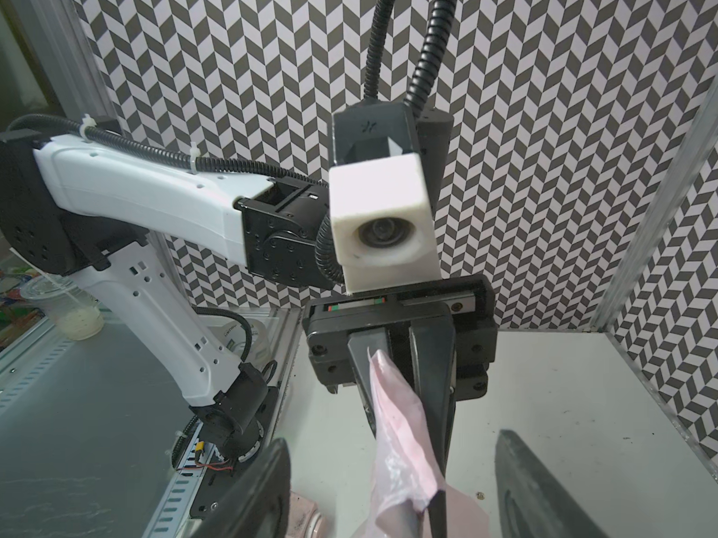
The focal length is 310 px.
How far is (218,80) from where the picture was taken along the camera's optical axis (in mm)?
523

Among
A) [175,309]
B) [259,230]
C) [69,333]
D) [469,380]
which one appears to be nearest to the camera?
[469,380]

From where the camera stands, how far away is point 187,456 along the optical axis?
0.49 m

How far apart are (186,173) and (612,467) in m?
0.69

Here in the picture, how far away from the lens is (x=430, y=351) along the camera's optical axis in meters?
0.13

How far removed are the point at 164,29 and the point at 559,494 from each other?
66.6cm

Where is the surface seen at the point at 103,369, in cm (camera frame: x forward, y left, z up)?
(63.8, 49.9, -18.5)

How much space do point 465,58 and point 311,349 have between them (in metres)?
0.50

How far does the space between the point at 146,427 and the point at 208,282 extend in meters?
0.30

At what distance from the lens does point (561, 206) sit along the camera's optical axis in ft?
1.90

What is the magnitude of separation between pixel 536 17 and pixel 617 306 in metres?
0.58

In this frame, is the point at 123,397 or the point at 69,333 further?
the point at 69,333

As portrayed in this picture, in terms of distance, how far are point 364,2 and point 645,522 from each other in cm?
79.7

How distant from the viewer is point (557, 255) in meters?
0.63

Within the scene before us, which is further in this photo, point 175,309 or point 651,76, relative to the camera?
point 651,76

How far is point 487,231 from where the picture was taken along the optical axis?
2.022ft

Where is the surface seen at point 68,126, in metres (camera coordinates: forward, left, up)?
(0.266, 0.231, 0.106)

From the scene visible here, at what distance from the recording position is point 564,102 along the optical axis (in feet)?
1.61

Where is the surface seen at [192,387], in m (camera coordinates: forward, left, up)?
(0.385, 0.198, -0.135)

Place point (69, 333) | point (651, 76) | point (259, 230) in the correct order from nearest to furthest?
point (259, 230) → point (651, 76) → point (69, 333)

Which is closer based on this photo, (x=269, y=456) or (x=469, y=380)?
(x=269, y=456)

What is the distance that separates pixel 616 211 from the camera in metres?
0.57

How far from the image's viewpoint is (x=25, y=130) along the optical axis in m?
0.26
